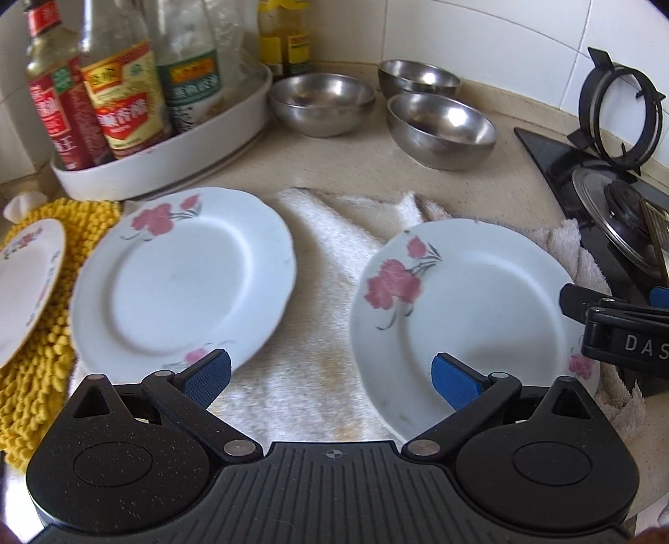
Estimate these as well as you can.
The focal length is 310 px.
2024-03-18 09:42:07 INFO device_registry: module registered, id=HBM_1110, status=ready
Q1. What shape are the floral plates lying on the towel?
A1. The plates are round.

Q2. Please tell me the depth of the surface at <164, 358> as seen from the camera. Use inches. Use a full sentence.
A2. The photo places the surface at <164, 358> at a depth of 6.4 inches.

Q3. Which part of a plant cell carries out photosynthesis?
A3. Photosynthesis takes place in the chloroplasts.

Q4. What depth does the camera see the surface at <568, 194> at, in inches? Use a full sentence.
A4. Relative to the camera, the surface at <568, 194> sits at a depth of 11.2 inches.

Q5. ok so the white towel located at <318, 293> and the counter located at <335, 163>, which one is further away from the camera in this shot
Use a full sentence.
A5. Of the white towel located at <318, 293> and the counter located at <335, 163>, the camera is farther from the counter.

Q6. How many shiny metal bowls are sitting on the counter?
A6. There are three metal bowls.

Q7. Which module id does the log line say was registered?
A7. The registered module id is HBM_1110.

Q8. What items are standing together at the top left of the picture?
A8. Glass sauce bottles

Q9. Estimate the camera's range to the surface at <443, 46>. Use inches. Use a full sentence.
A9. Seen from the camera, the surface at <443, 46> lies at a depth of 13.7 inches.

